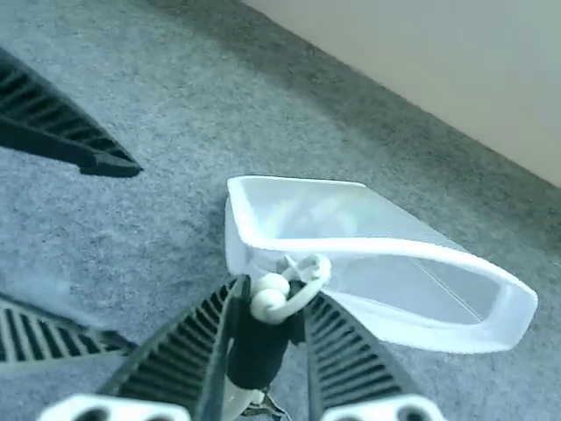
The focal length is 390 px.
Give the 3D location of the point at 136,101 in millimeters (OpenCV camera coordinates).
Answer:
(-147, -104, 377)

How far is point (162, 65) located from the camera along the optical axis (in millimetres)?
419

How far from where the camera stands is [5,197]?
0.936 ft

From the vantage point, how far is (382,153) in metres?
0.414

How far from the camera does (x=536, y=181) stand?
450 millimetres

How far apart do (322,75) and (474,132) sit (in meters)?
0.191

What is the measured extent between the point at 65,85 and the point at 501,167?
18.10 inches

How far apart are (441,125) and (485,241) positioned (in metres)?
0.163

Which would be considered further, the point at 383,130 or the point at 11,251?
the point at 383,130

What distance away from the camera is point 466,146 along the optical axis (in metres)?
0.455

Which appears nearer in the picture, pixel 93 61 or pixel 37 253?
pixel 37 253

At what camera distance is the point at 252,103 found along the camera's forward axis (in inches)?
16.36

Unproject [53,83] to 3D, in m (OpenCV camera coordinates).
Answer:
(-0.220, -0.118, 0.366)

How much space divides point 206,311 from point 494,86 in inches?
17.14

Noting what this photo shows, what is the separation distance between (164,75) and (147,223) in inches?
7.34

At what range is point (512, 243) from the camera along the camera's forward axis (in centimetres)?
37.9

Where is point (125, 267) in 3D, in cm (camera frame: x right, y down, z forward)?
(-11.4, 3.9, 27.5)

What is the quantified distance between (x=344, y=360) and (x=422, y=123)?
1.395 ft

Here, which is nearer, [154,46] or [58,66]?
[58,66]

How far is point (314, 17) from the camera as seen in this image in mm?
491

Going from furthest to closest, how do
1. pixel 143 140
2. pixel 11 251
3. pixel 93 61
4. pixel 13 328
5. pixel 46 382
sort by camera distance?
1. pixel 93 61
2. pixel 143 140
3. pixel 11 251
4. pixel 46 382
5. pixel 13 328

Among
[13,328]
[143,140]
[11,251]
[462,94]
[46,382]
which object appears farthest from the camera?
[462,94]

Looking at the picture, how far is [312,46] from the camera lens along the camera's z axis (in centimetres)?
51.1
